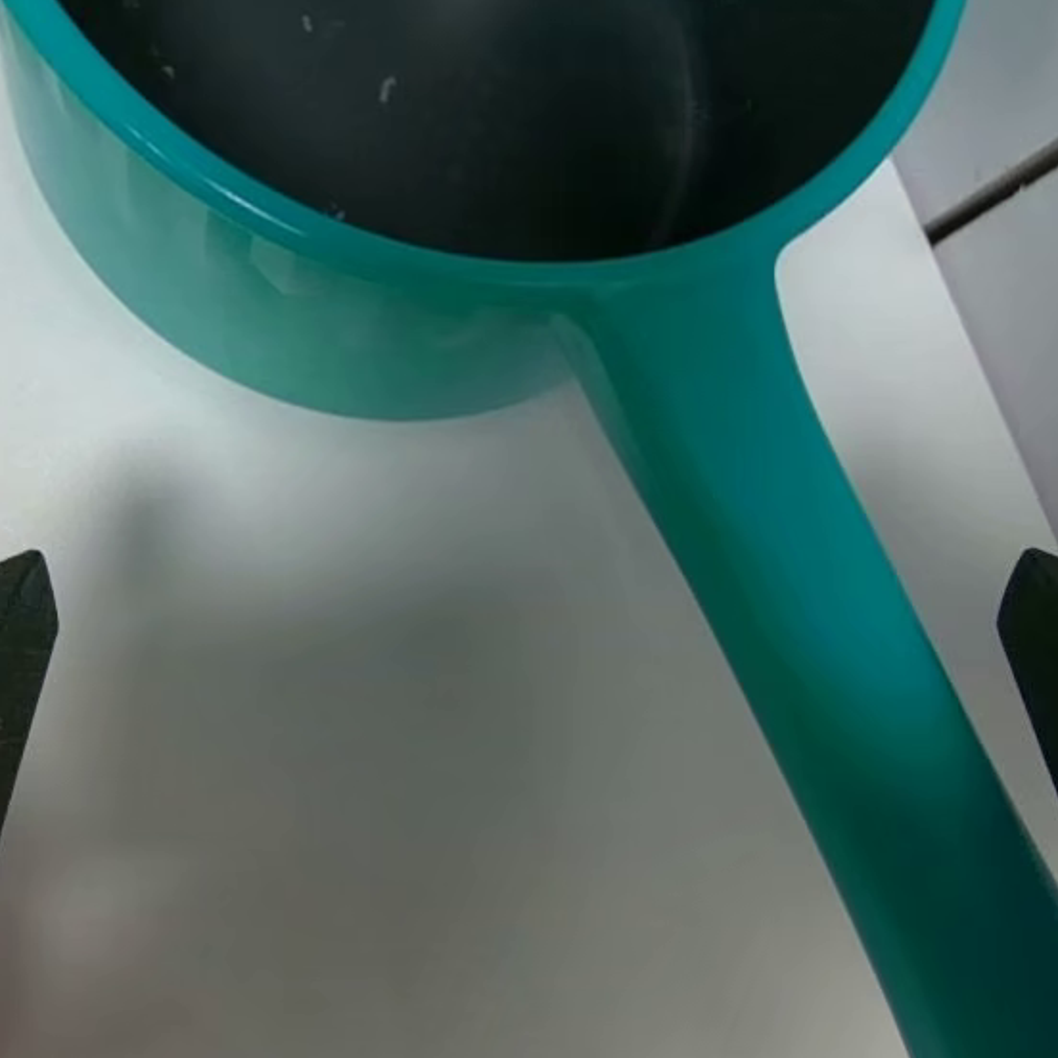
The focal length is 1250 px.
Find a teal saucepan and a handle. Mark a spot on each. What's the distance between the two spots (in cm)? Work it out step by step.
Teal saucepan: at (436, 169), depth ≈ 19.2 cm
Handle: at (1007, 1007), depth ≈ 10.8 cm
Offset across the image ≈ 11.6 cm
Depth offset = 19.2 - 10.8 = 8.4 cm
Total distance = √(offset across the image² + depth offset²) = √(11.6² + 8.4²) = 14.3 cm
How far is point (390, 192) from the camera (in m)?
0.190
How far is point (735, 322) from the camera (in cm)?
13.0
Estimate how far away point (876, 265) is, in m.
0.213
